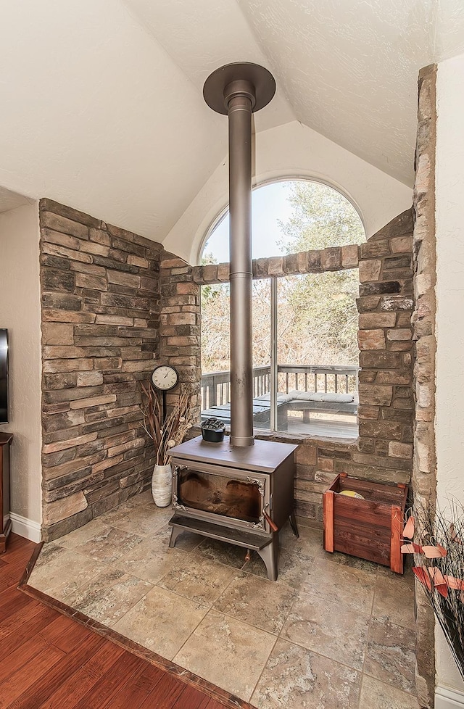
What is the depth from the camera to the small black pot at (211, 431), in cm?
261.5
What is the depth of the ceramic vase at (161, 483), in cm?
314.6
